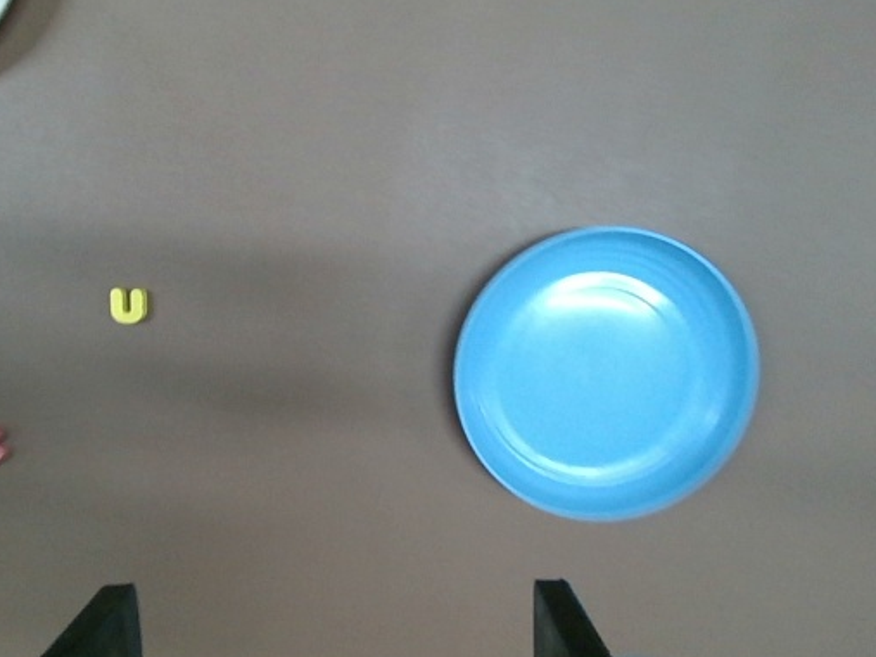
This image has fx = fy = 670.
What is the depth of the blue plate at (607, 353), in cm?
43.9
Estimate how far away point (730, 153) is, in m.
0.439
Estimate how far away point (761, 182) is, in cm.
44.1
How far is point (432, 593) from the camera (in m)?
0.500
